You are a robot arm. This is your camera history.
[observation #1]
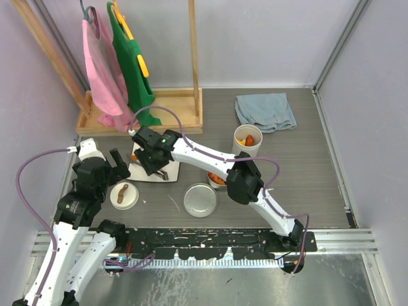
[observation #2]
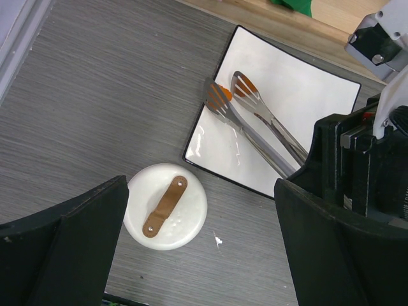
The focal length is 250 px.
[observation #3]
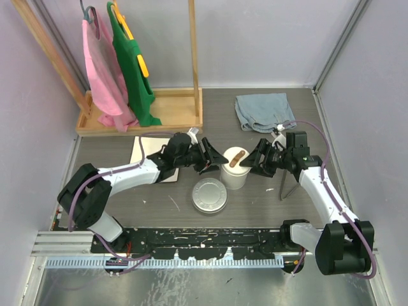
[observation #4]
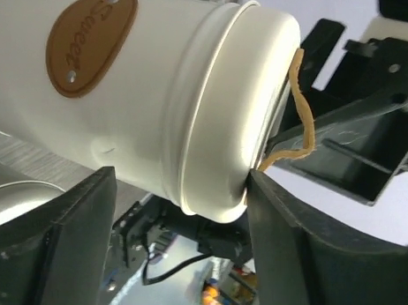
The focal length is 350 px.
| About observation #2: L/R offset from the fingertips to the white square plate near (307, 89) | 15.6 centimetres to the right. |
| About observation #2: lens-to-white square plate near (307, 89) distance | 37.3 centimetres. |
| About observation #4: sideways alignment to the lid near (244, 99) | 2.4 centimetres to the right. |
